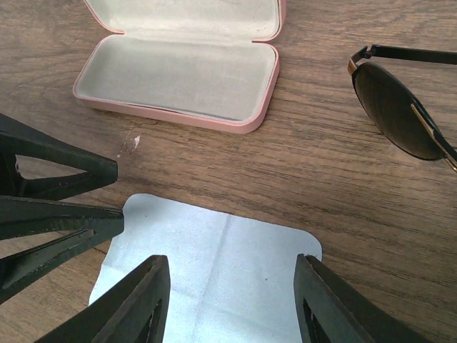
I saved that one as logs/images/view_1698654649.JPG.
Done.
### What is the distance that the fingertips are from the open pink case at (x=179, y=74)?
17.6 cm

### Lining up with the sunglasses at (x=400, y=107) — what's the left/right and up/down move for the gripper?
right 7.6 cm and up 4.5 cm

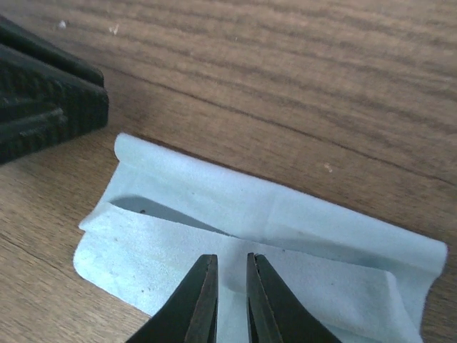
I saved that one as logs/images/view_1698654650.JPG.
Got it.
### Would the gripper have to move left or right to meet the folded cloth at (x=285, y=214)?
right

